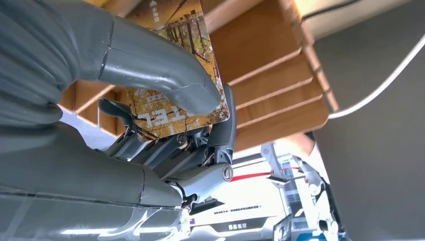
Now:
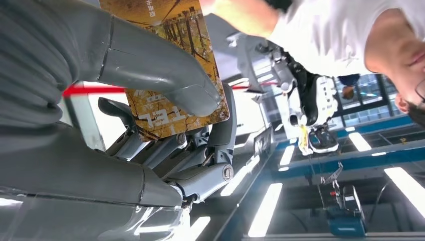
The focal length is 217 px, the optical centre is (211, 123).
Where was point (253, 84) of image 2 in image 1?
[276, 171]
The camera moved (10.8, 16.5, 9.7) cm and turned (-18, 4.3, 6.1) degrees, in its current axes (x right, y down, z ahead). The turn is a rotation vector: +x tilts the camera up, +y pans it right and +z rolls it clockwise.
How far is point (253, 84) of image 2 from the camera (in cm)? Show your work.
Same point in image 1: (276, 171)
Lens distortion: small
With the camera's turn undone = (276, 171) rotated by (18, -4.3, -6.1) degrees = (259, 96)
Parallax in y = 96 − 84 = 12 px
Pixels from centre = 96 − 123 = -27 px
Depth = (focal length × move down − pixels from centre × move ahead) / parallax = (217 × 16.5 − (-27) × 9.7) / 12 = (3580.5 − (-261.9)) / 12 = 3842.4 / 12 = 320.2 cm
